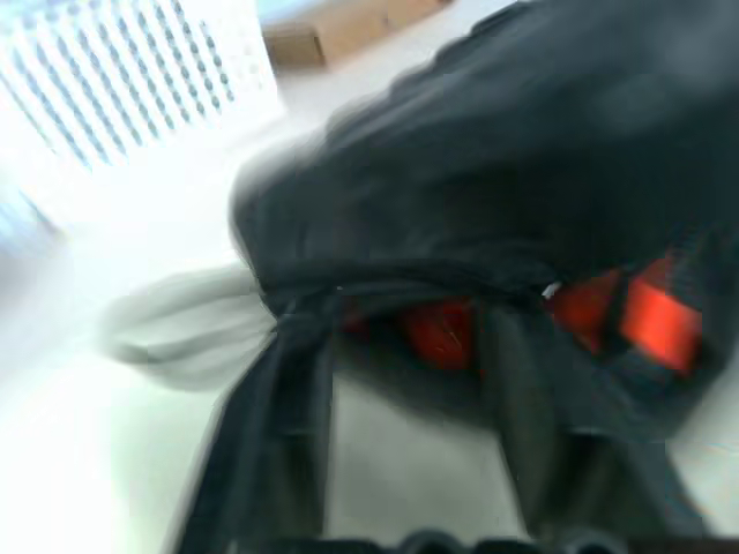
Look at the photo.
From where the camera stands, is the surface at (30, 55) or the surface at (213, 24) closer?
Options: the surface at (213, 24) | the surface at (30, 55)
the surface at (30, 55)
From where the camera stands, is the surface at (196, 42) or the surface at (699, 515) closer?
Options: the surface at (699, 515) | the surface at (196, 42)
the surface at (699, 515)
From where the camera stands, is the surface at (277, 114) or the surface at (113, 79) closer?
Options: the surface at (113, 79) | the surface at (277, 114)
the surface at (113, 79)
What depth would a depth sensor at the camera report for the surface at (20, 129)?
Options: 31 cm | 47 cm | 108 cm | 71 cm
31 cm
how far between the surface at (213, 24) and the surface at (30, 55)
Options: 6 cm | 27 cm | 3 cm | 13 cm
13 cm
